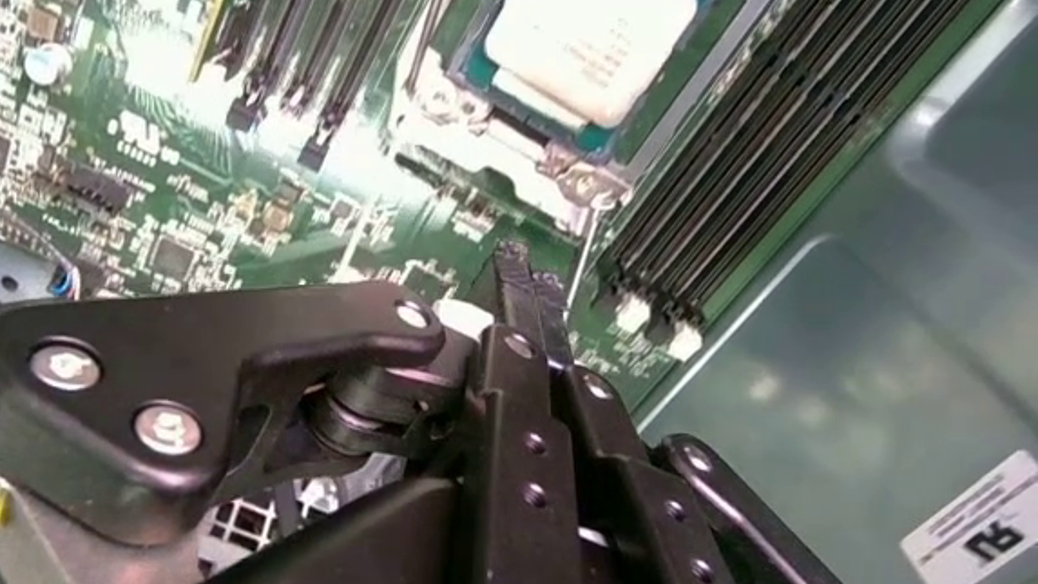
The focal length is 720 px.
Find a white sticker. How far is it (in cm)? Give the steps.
Pixel: (975, 530)
Edge pixels: (959, 496), (1010, 560)
Size in the image = √((1010 - 959)² + (560 - 496)²) = 82 px
Actual size ≈ 1.5 cm
Distance = focal length · actual size / size in the image = 720 · 1.5 / 82 = 13.2 cm
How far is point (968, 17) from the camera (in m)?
0.185
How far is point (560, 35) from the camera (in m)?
0.182
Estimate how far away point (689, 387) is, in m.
0.239
